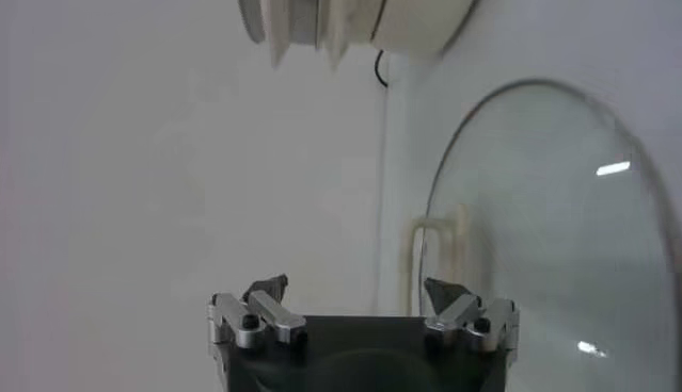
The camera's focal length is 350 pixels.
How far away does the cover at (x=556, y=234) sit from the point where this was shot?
The depth is 21.0 cm.
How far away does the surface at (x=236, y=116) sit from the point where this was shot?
The depth is 66.9 cm.
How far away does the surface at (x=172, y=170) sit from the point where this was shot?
The depth is 63.3 cm.
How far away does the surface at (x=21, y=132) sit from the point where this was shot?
The depth is 61.8 cm.
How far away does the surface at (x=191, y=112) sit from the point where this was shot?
The depth is 65.9 cm.
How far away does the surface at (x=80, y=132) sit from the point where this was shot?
The depth is 62.9 cm.
